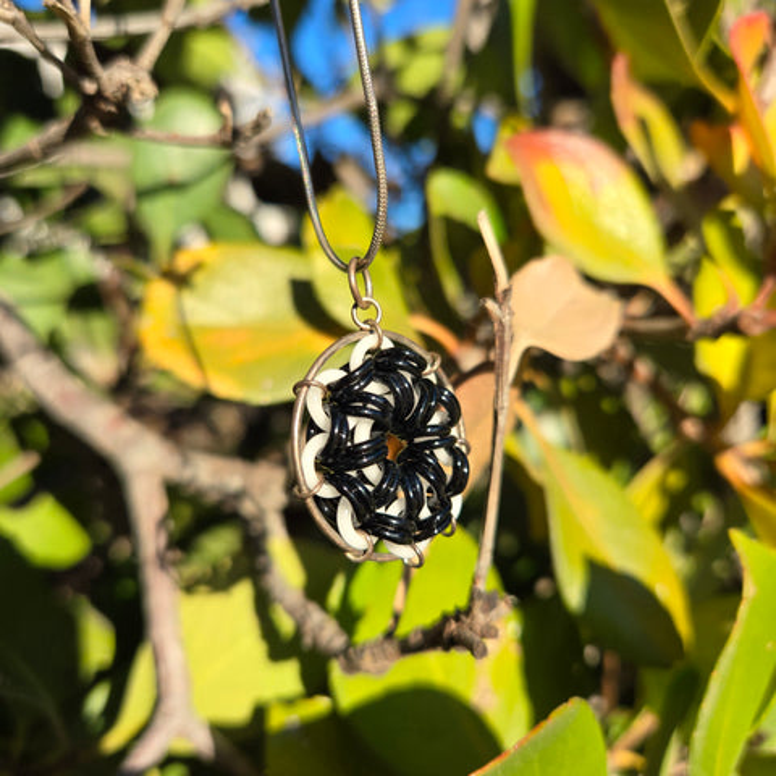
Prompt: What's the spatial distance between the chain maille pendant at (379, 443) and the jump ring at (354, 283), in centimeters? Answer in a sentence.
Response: The jump ring at (354, 283) lies at a distance from the chain maille pendant at (379, 443) of about 2.9 centimeters.

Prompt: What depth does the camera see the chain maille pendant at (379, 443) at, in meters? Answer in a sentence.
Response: From the viewpoint of this photo, the chain maille pendant at (379, 443) is 0.212 meters away.

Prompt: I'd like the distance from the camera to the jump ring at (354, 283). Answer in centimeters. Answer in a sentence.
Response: The distance between the lens and the jump ring at (354, 283) is 22.3 centimeters.

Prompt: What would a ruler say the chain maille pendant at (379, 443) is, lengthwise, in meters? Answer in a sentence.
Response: The longest measurement of the chain maille pendant at (379, 443) is around 0.047 meters.

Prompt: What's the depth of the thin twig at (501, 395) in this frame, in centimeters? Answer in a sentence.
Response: The thin twig at (501, 395) sits 20.1 centimeters from the camera.

